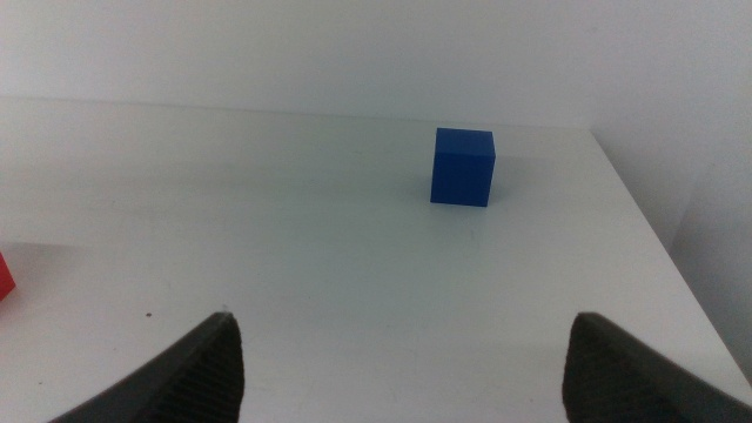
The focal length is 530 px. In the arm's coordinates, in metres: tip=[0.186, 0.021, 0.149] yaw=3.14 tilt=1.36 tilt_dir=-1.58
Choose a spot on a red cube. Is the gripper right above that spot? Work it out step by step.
Red cube: at (5, 273)
Spot straight below the gripper: below the picture
Gap right in the picture: about -0.244 m
Gap up in the picture: about 0.191 m
Picture right, in the arm's axes = (cos(yaw), sin(yaw)) = (cos(3.14), sin(3.14)) = (-1.000, 0.002)
Picture up, in the arm's axes = (-sin(yaw), cos(yaw)) = (-0.002, -1.000)
Move = gap right * picture right + gap up * picture up = -0.244 * (-1.000, 0.002) + 0.191 * (-0.002, -1.000) = (0.244, -0.191) m
Goal = tip + move = (0.186, 0.021) + (0.244, -0.191) = (0.430, -0.170) m
Distance to move = sqrt(0.244^2 + (-0.191)^2) = 0.310 m
Lined up (within 0.02 m)? 0.310 >= 0.02, so no
